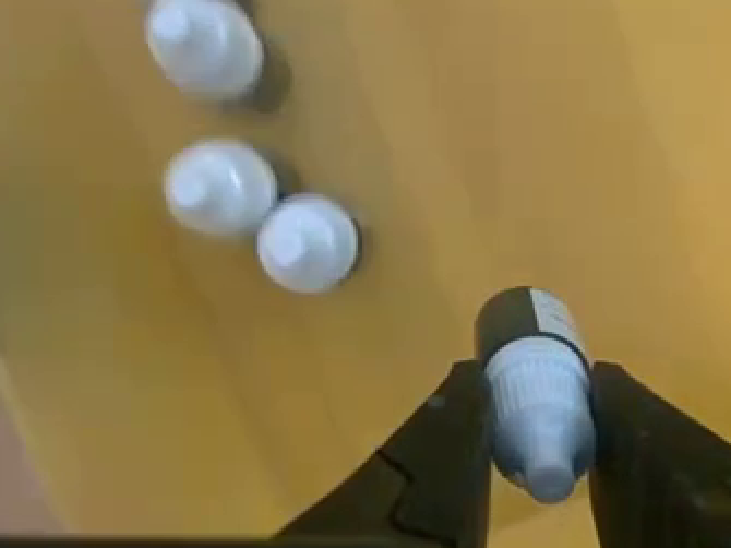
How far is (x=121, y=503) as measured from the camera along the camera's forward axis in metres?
0.176

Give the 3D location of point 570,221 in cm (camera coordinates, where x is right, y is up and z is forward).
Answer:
(4.9, 1.2, 16.3)

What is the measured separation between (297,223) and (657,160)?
90 mm

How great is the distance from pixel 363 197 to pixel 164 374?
6.3cm

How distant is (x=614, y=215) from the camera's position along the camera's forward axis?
0.531 ft

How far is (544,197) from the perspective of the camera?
163 millimetres

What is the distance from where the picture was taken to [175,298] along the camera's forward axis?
0.171 m

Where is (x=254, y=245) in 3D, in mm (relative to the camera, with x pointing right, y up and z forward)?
(-25, 6, 169)

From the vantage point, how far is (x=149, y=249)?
6.70 inches

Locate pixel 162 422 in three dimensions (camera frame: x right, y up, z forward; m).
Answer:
(-0.047, -0.035, 0.174)

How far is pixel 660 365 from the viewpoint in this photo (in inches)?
6.43

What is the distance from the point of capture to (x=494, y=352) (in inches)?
4.12

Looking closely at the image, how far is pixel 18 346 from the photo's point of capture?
6.88 inches

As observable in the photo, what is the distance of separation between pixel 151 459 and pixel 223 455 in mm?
17

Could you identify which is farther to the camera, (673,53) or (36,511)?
(36,511)

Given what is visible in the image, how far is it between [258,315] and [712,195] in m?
0.111

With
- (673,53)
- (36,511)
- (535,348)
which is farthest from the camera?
(36,511)

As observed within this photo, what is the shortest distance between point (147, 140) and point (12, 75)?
32 millimetres

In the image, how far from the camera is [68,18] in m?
0.168

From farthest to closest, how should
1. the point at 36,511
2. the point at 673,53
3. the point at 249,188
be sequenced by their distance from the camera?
the point at 36,511, the point at 673,53, the point at 249,188

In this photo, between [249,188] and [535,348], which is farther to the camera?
[249,188]

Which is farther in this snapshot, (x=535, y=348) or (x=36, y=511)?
(x=36, y=511)
